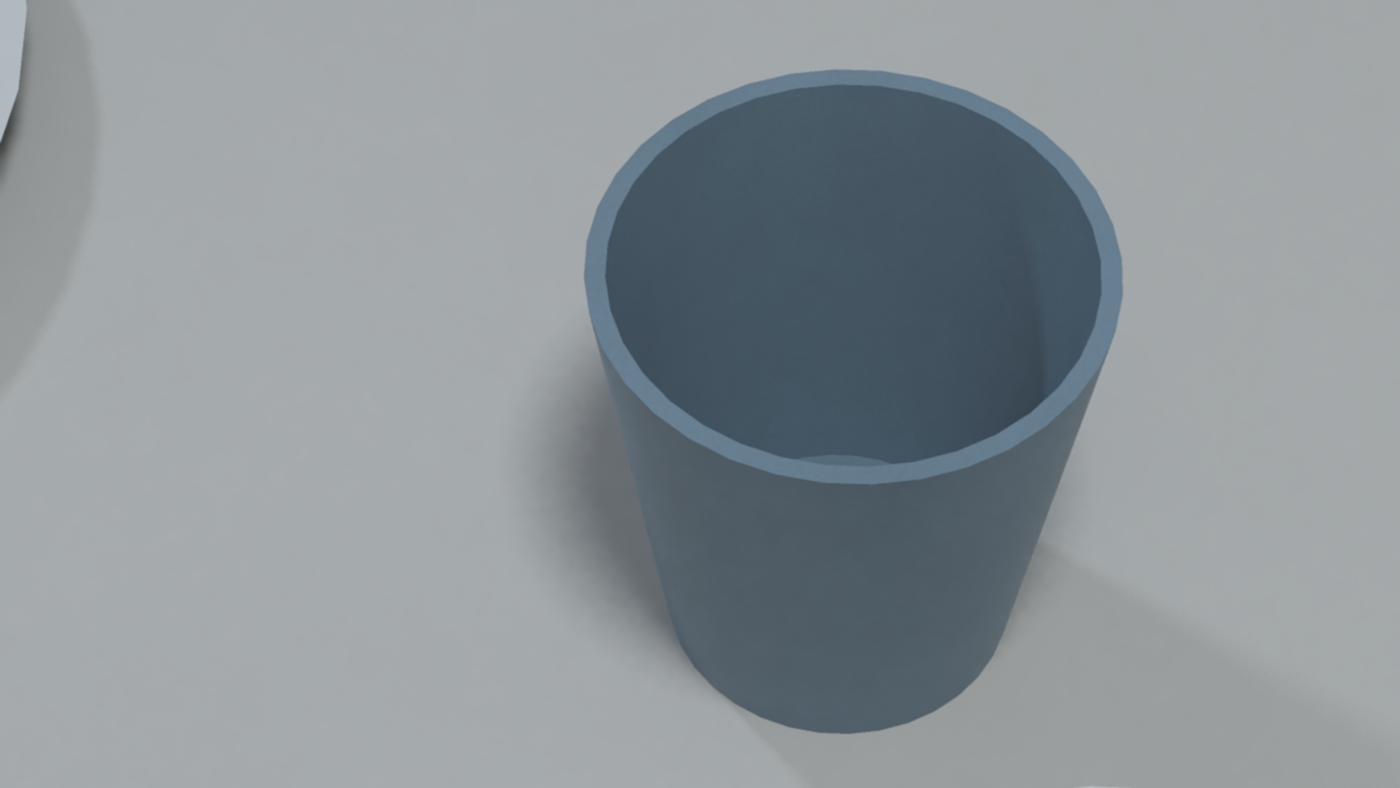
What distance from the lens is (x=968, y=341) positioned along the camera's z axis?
2.064 feet

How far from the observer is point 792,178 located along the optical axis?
0.616 metres

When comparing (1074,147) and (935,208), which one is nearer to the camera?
(935,208)

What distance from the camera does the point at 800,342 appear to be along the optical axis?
0.639 metres

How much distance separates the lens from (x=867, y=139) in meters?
0.612

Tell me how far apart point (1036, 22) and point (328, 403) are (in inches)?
5.69

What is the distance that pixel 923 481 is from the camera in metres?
0.561

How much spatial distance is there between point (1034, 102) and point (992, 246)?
9.8 centimetres

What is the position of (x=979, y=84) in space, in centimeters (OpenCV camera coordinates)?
(4.8, -5.3, 71.0)

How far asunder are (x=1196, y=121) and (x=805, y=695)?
0.143 m

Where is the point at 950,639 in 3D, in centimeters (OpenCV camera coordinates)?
(3.7, 3.6, 61.0)

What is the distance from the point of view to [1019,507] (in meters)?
0.585

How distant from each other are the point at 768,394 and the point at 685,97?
0.083 m

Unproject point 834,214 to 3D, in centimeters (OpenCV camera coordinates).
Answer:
(2.0, -2.7, 62.2)

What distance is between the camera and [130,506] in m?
0.655

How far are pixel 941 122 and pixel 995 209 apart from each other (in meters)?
0.015

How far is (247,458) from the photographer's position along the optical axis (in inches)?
26.01

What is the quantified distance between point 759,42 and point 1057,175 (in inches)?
5.16

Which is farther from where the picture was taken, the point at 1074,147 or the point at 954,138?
the point at 1074,147

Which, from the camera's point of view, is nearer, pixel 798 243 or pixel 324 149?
pixel 798 243

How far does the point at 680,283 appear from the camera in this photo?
0.615 meters
